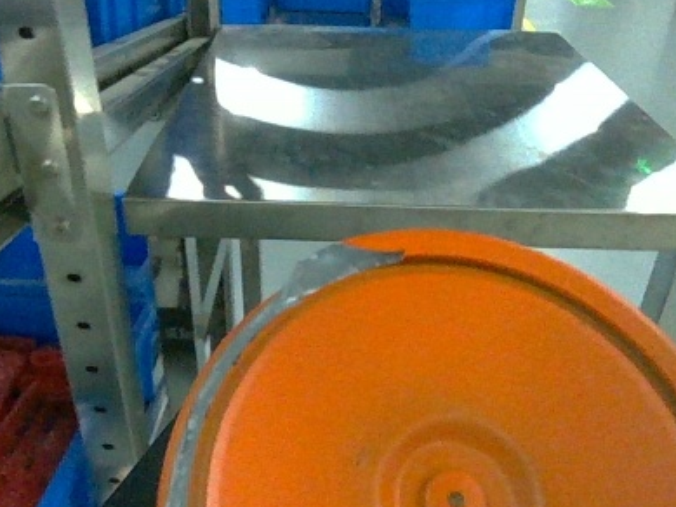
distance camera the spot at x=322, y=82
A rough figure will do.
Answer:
Approximately 89 centimeters.
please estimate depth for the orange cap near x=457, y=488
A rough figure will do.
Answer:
Its depth is about 9 centimeters.
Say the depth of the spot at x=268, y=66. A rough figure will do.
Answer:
It's about 93 centimeters away.
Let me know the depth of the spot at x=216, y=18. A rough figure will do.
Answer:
Close to 107 centimeters.
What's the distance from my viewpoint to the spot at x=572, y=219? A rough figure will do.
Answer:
Estimated at 60 centimeters.
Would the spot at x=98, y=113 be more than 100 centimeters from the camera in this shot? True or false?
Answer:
False.
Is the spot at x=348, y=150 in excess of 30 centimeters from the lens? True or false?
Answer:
True.
